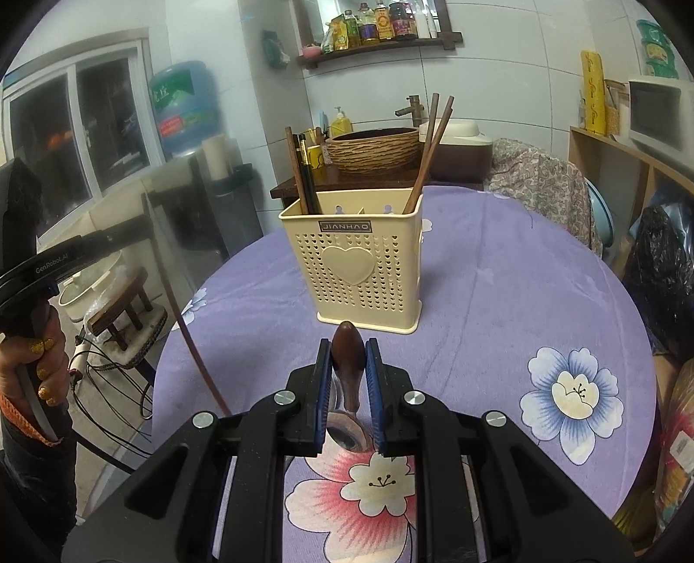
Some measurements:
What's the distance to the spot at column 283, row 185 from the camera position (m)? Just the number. 1.041
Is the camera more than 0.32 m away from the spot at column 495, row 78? Yes
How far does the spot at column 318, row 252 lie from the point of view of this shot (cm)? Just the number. 28.4
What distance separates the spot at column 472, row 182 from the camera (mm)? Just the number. 727
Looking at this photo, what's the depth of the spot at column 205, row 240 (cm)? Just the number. 103.3
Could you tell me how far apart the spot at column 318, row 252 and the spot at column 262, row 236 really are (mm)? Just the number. 1063
